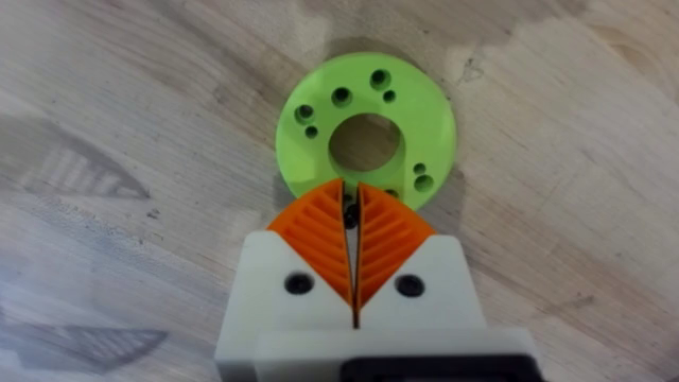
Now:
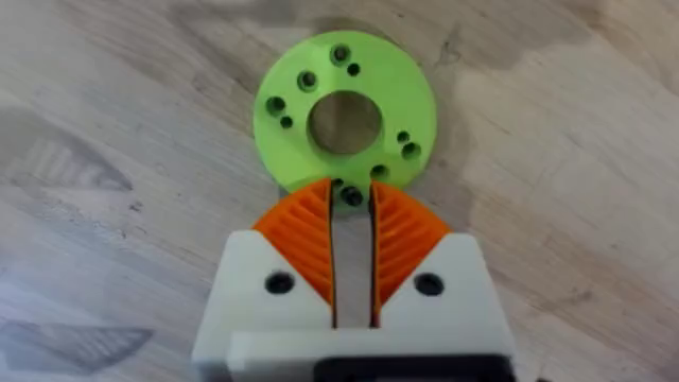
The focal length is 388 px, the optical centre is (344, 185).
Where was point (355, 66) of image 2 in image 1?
[387, 90]
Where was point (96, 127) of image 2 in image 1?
[113, 137]
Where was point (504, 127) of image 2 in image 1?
[521, 142]
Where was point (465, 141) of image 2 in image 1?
[482, 155]
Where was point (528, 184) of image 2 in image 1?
[541, 196]
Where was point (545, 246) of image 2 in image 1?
[553, 254]
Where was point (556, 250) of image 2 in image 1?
[563, 258]
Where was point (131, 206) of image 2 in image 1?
[148, 213]
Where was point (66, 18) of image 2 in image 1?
[83, 27]
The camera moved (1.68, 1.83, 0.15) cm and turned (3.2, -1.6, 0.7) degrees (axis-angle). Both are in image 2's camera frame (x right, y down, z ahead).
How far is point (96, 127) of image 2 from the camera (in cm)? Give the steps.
Match in image 1: (113, 137)
Lens distortion: small
Corrected for the turn = (113, 137) rotated by (-3.2, 1.6, -0.7) degrees = (128, 162)
Shift in y = 162 - 127 = 35 px
Pixels from centre = 162 - 185 = -23 px
Depth = (focal length × move down - pixels from centre × move ahead) / shift = (388 × 1.83 - (-23) × 0.15) / 35 = (710.04 - (-3.45)) / 35 = 713.49 / 35 = 20.4 cm
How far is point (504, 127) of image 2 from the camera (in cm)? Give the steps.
Match in image 1: (521, 142)
Lens distortion: small
Corrected for the turn = (521, 142) rotated by (-3.2, 1.6, -0.7) degrees = (533, 161)
Shift in y = 161 - 127 = 34 px
Pixels from centre = 161 - 185 = -24 px
Depth = (focal length × move down - pixels from centre × move ahead) / shift = (388 × 1.83 - (-24) × 0.15) / 34 = (710.04 - (-3.6)) / 34 = 713.64 / 34 = 21.0 cm
